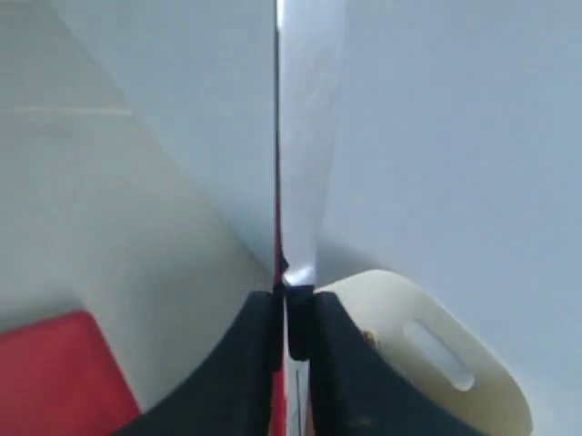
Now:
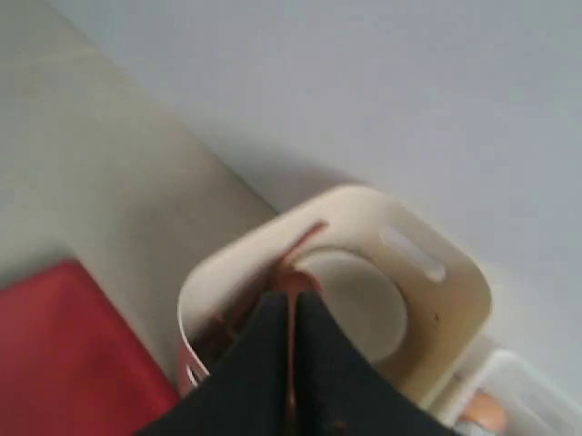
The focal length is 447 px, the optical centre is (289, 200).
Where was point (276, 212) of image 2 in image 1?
hidden
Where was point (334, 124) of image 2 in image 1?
[370, 214]
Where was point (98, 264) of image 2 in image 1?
[108, 322]
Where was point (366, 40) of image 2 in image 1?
[415, 140]
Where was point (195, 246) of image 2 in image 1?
[207, 320]
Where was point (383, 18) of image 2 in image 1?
[435, 122]
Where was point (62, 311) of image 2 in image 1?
[65, 364]
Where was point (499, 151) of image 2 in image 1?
[540, 251]
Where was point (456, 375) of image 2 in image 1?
out of view
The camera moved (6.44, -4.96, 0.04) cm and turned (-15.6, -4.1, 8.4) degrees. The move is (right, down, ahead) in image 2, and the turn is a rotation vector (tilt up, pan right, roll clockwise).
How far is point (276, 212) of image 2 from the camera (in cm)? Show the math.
In image 1: hidden, so can't triangulate
Depth ~ 57.5 cm
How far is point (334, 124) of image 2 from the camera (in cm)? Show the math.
In image 1: (370, 214)
Lens distortion: small
With the camera's turn undone = (370, 214) rotated by (15.6, 4.1, -8.4) degrees = (399, 74)
Shift in x = 399 - 334 = 65 px
Pixels from centre = 399 - 289 = 110 px
Depth = (focal length * move right - pixels from centre * move ahead) / shift = (447 * 6.44 - 110 * 0.04) / 65 = (2878.68 - 4.4) / 65 = 2874.28 / 65 = 44.2 cm
